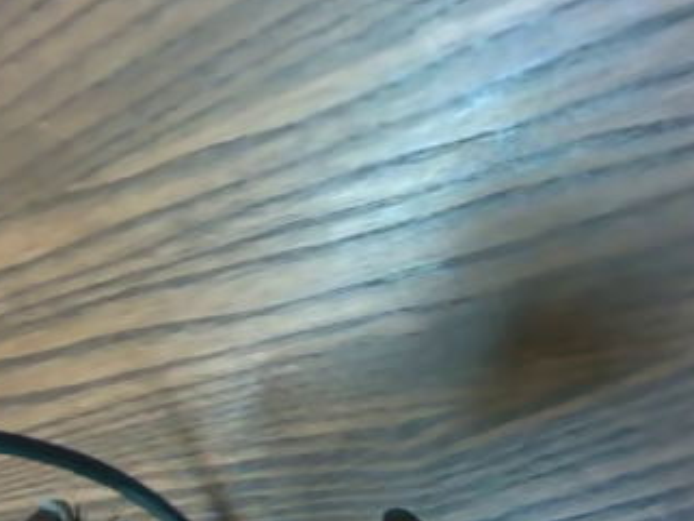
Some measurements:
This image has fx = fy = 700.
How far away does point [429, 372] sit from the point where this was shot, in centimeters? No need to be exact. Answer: 14cm.
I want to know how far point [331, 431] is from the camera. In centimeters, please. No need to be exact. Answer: 15cm.
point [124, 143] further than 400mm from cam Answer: Nope.
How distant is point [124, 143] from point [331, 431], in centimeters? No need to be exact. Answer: 8cm.
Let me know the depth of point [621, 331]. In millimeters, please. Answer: 137mm.
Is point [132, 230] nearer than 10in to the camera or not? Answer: Yep.
